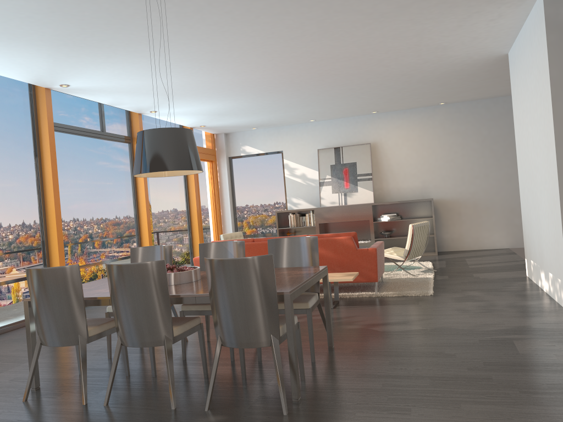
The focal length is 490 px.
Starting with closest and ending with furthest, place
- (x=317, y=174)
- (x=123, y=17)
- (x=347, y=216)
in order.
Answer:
(x=123, y=17), (x=347, y=216), (x=317, y=174)

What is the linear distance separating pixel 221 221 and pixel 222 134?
212cm

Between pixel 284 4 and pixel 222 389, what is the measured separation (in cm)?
342

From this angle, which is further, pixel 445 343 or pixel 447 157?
pixel 447 157

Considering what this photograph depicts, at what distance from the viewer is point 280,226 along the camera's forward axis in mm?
11046

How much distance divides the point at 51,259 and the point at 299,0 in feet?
15.7

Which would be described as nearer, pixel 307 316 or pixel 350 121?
pixel 307 316

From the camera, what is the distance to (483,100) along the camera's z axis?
1021 cm

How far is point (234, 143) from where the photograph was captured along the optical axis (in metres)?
11.9

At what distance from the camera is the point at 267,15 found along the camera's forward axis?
15.7ft

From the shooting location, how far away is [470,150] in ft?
33.8

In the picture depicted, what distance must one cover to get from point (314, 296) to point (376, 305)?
6.24 feet

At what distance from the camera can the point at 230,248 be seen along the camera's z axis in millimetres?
4699

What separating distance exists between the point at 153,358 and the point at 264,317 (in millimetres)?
1303

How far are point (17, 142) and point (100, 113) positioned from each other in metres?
1.87

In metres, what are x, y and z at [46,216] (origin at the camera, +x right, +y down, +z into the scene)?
(-3.24, 0.13, 6.72)

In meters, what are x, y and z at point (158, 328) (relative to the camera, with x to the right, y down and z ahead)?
(-0.83, 0.82, 3.28)

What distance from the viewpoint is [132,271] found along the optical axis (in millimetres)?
3209

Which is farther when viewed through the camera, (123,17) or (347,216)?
(347,216)

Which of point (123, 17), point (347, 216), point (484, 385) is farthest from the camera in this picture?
point (347, 216)

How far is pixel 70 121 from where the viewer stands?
7.37m

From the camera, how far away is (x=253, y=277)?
9.82 feet

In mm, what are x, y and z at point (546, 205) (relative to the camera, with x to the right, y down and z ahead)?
(2886, -11, 5305)
